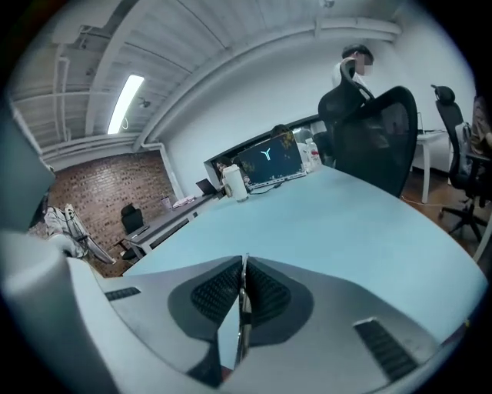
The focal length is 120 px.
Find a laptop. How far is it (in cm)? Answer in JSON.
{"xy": [272, 161], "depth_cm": 64.4}
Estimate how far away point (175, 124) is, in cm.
206.5
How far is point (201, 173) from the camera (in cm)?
232.8
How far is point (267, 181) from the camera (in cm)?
71.0
